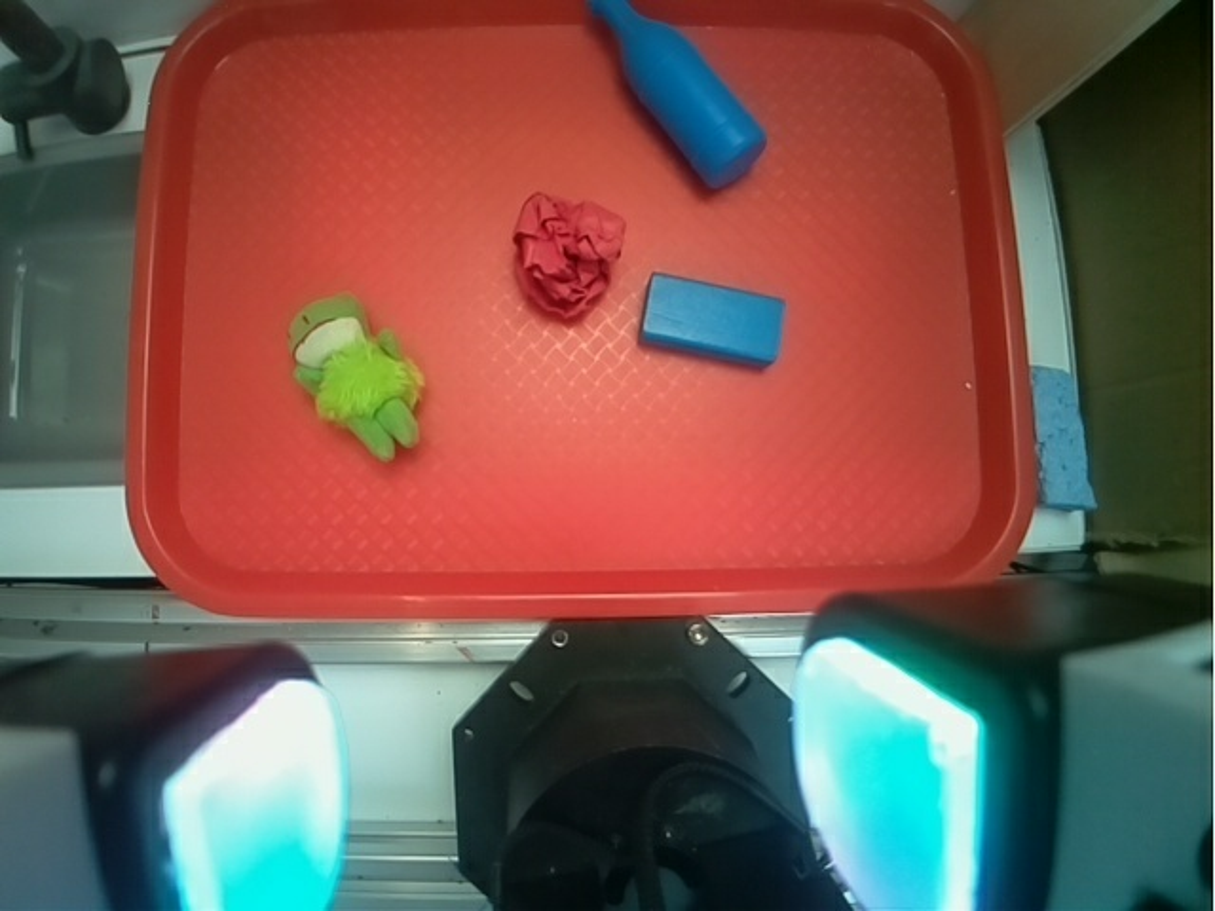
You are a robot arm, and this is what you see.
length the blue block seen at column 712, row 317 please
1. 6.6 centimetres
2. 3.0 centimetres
1

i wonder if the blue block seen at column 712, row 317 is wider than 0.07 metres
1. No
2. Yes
1

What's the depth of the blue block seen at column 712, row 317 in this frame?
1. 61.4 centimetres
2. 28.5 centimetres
2

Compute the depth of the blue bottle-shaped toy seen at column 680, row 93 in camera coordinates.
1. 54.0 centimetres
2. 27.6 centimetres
2

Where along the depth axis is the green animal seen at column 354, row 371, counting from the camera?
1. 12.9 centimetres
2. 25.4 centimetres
2

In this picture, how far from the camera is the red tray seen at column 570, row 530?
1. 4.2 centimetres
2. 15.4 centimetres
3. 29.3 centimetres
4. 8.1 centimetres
3

